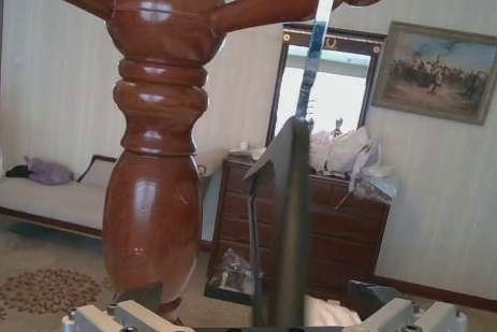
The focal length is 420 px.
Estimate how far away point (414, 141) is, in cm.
316.3
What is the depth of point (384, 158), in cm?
322.4
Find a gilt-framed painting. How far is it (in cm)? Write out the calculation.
Pixel: (438, 72)
Edge pixels: (381, 61), (496, 82)
Size in the image = √((496 - 381)² + (82 - 61)²) = 117 px
Real size ≈ 81.5 cm
Distance = focal length × real size / size in the image = 420 × 81.5 / 117 = 292.6 cm
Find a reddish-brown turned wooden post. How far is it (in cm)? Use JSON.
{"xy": [165, 11], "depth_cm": 27.6}
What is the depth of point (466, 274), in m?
3.276
